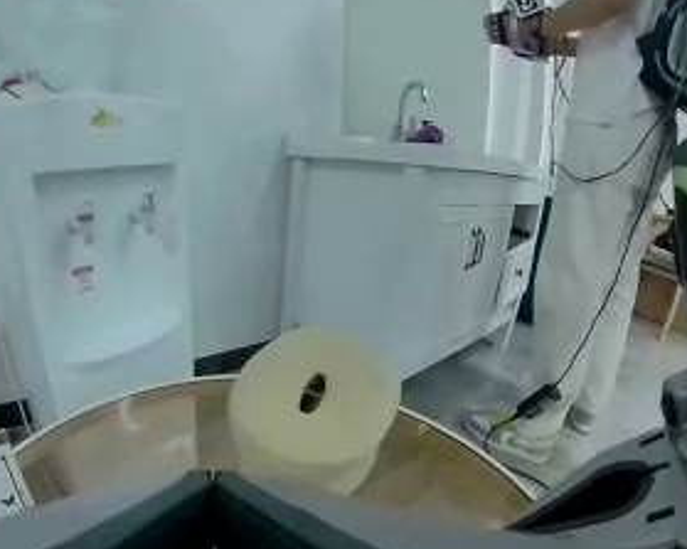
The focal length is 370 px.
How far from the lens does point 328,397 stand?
373mm

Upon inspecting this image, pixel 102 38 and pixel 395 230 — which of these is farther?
pixel 395 230

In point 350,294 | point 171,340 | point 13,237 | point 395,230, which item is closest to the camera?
point 13,237

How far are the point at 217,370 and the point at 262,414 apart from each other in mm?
960

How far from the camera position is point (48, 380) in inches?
16.72

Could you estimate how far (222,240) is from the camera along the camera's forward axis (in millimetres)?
1069

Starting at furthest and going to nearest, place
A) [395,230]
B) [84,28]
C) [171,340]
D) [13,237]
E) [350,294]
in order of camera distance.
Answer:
[350,294] → [395,230] → [171,340] → [84,28] → [13,237]

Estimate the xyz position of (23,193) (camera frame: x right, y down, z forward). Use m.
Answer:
(-0.394, -0.112, 0.349)

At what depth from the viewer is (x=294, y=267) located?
48.30 inches

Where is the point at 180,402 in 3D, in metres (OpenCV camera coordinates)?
(-0.207, 0.174, 0.445)

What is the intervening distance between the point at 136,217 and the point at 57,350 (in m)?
0.247

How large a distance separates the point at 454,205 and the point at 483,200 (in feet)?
0.557

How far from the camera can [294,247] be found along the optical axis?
1208mm

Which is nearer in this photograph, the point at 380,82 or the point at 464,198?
the point at 464,198

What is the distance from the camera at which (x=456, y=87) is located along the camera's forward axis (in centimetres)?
194.0

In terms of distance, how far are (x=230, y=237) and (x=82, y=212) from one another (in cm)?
65.3

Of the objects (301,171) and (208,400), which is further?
(301,171)

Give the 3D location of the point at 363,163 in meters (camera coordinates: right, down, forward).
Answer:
(0.058, -0.284, 0.976)

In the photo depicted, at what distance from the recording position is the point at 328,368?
1.319ft

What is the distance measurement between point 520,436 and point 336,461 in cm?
116.0

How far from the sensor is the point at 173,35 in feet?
2.611

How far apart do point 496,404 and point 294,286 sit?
840 mm

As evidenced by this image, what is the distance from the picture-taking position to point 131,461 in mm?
358
